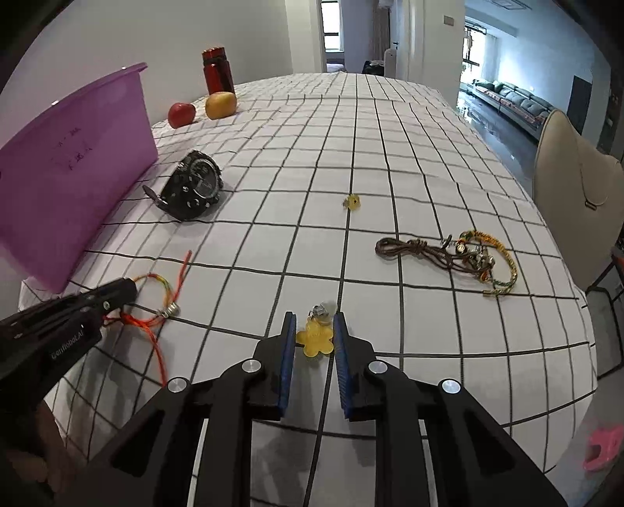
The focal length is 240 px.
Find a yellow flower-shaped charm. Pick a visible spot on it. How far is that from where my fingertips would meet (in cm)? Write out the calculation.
Where the fingertips would meet: at (314, 332), depth ≈ 12.9 cm
Yellow flower-shaped charm: at (317, 337), depth ≈ 12.6 cm
Ahead = object depth - fingertip depth = 12.6 - 12.9 = -0.3 cm
Right of the fingertips ≈ 0.1 cm
Down from the fingertips ≈ 0.2 cm
Total distance = √(ahead² + right² + down²) = √((-0.3)² + 0.1² + 0.2²) = 0.4 cm
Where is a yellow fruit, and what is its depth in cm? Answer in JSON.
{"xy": [222, 103], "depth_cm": 38.7}
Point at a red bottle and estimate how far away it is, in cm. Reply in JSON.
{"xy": [217, 73], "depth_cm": 43.9}
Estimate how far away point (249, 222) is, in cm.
19.7
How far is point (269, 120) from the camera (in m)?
0.370
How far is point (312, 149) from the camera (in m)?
0.277
